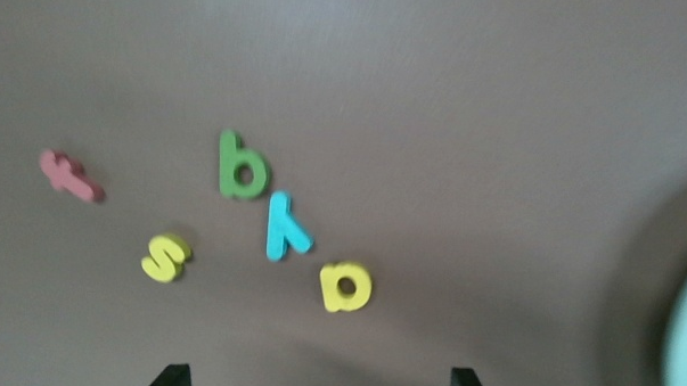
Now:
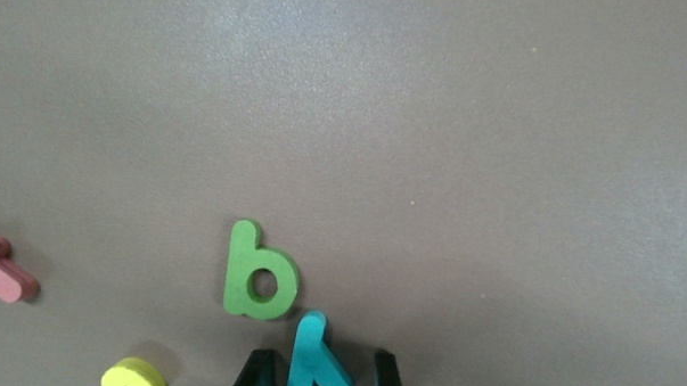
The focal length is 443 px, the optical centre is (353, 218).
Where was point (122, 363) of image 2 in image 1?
[160, 234]
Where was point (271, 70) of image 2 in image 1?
[235, 24]
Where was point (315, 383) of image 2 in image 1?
[285, 238]
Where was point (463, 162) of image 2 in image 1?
[374, 75]
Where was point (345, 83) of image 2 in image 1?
[287, 27]
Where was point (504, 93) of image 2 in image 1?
[399, 22]
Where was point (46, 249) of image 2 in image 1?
[104, 165]
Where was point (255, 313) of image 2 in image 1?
[241, 194]
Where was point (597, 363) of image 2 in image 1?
[484, 214]
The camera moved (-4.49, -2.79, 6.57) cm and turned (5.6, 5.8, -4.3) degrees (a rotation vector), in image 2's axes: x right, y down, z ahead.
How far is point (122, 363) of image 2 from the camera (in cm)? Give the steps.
In image 1: (160, 234)
Lens distortion: small
With the camera's turn undone = (160, 234) rotated by (-5.6, -5.8, 4.3) degrees = (100, 262)
Parallax in y = 262 - 363 = -101 px
Pixels from centre = 262 - 218 = 44 px
Depth = (focal length · move down - pixels from centre · move ahead) / parallax = (443 · (-2.79) - 44 · 6.57) / (-101) = (-1235.97 - 289.08) / (-101) = -1525.05 / (-101) = 15.1 cm
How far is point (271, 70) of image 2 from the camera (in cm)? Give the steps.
In image 1: (235, 24)
Lens distortion: small
With the camera's turn undone = (235, 24) rotated by (-5.6, -5.8, 4.3) degrees = (204, 59)
Parallax in x = 204 - 271 = -67 px
Pixels from centre = 204 - 353 = -149 px
Depth = (focal length · move right - pixels from centre · move ahead) / parallax = (443 · (-4.49) - (-149) · 6.57) / (-67) = (-1989.07 - (-978.93)) / (-67) = -1010.14 / (-67) = 15.1 cm
